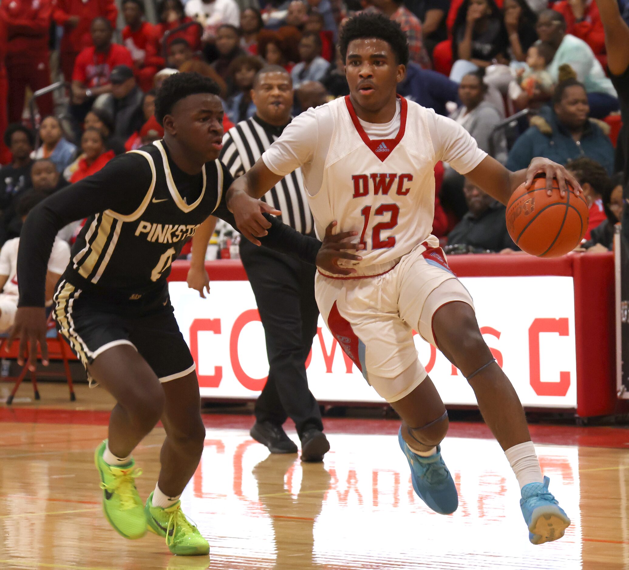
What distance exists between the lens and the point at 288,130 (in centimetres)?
796

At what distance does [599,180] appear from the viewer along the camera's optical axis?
15.4 m

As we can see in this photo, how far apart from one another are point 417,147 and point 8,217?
15.9m

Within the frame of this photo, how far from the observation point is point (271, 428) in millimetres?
12898

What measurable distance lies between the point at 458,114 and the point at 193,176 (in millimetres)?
12838

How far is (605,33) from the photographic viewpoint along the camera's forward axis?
743cm

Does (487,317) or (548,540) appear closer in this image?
(548,540)

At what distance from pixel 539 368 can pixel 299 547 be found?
6.39m

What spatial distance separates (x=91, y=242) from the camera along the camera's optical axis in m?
7.81

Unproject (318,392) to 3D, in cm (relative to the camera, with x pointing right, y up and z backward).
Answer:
(3, -81, -1526)

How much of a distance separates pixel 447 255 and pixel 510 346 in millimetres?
1300

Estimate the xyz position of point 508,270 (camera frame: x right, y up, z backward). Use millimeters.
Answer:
(1346, 100, -14047)

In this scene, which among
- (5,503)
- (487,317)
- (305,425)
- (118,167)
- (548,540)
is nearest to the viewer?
(548,540)

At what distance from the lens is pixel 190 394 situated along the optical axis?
795cm

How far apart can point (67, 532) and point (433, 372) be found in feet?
21.2

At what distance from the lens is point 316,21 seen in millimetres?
24359

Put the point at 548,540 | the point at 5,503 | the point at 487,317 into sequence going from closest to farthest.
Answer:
the point at 548,540 → the point at 5,503 → the point at 487,317

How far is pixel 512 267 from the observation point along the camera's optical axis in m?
14.0

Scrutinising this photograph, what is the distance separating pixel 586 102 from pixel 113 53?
35.4ft

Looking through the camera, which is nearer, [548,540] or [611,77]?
[548,540]

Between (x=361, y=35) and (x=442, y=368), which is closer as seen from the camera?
(x=361, y=35)

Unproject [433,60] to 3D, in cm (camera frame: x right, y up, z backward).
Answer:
(140, 264, -2380)

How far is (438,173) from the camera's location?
18.9m
